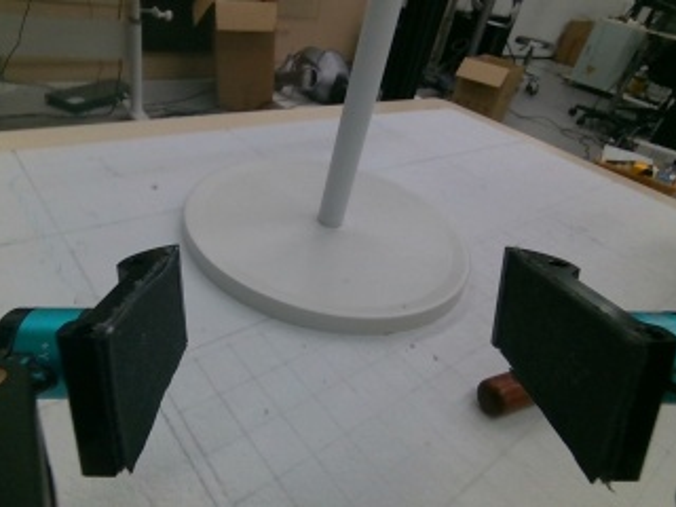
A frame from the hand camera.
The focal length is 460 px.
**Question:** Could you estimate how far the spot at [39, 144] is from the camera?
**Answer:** 37.2 centimetres

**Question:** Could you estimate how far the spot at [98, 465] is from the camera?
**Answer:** 6.8 centimetres

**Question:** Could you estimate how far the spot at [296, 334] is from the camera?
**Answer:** 25.6 centimetres

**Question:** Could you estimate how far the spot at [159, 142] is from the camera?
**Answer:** 42.2 centimetres

